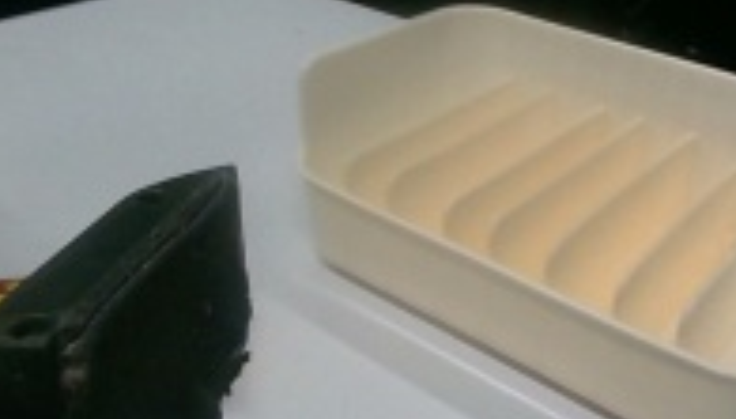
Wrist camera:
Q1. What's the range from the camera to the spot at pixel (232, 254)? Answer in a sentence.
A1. Looking through the camera, the spot at pixel (232, 254) is about 96 millimetres away.

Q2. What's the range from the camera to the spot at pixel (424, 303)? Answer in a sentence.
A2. Looking through the camera, the spot at pixel (424, 303) is about 344 millimetres away.

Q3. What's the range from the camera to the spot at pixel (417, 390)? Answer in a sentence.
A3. Looking through the camera, the spot at pixel (417, 390) is about 319 millimetres away.

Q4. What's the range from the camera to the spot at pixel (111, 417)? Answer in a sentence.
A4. Looking through the camera, the spot at pixel (111, 417) is about 75 millimetres away.

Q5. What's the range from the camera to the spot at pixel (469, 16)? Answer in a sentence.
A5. Looking through the camera, the spot at pixel (469, 16) is about 424 millimetres away.

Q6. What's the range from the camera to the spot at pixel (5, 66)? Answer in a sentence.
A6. Looking through the camera, the spot at pixel (5, 66) is about 599 millimetres away.

